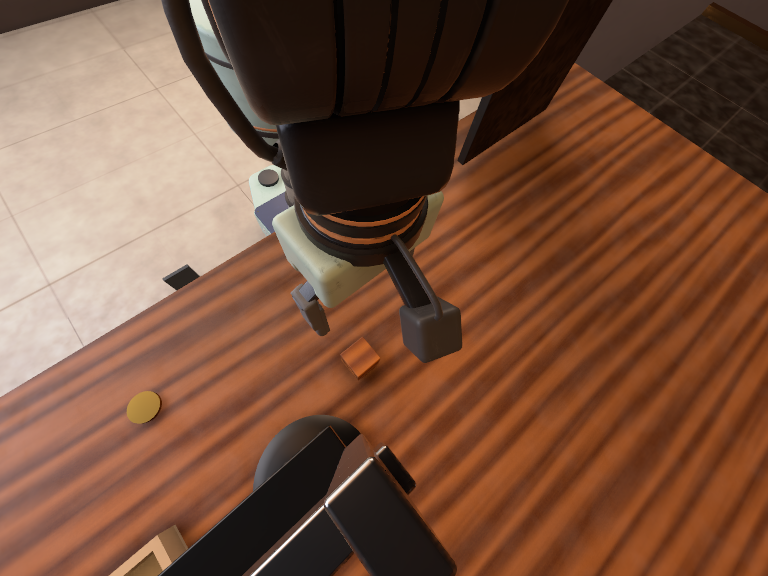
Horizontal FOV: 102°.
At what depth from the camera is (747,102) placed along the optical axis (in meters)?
1.029

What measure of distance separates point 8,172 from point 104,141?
489 millimetres

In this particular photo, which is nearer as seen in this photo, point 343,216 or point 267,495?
point 343,216

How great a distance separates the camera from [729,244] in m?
0.762

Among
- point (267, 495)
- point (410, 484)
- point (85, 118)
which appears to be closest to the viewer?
point (410, 484)

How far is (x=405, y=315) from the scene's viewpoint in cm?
15.2

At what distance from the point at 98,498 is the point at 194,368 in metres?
0.214

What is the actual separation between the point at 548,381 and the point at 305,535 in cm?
58.7

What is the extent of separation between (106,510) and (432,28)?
69.5 cm

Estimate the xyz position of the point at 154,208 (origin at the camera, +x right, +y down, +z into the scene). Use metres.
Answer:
(-1.256, -0.435, 1.712)

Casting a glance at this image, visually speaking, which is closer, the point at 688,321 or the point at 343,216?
the point at 343,216

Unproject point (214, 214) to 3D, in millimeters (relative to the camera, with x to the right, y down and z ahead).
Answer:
(-937, -406, 1729)

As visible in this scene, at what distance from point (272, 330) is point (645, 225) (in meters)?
0.896

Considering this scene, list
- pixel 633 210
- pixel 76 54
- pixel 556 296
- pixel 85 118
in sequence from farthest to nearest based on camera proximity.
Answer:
pixel 76 54 > pixel 85 118 > pixel 633 210 > pixel 556 296

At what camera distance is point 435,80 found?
76 millimetres

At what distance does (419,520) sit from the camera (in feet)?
0.269

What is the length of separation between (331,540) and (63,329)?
1.947m

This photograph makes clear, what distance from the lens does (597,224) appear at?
752 mm

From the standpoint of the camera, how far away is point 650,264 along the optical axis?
71.9 centimetres

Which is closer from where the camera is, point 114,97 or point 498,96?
point 498,96

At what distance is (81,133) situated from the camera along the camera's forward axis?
1868mm

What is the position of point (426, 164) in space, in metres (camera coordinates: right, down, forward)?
(0.016, -0.047, 0.118)

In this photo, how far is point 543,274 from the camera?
0.685m
